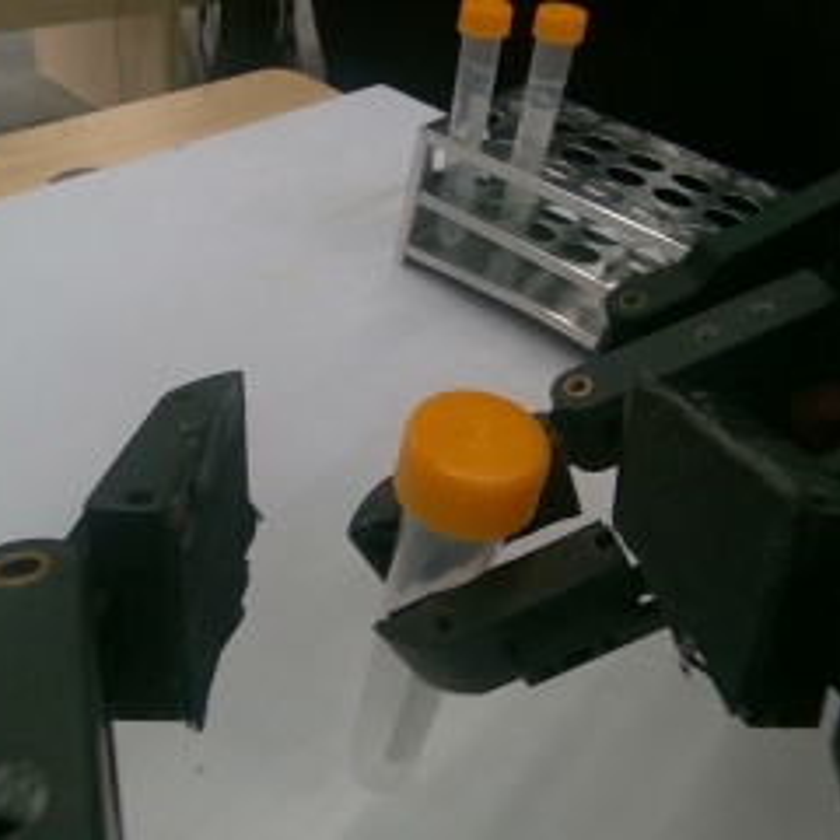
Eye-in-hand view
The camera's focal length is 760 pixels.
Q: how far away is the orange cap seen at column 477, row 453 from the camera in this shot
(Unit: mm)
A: That's 106 mm.
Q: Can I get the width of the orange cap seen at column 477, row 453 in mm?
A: roughly 20 mm
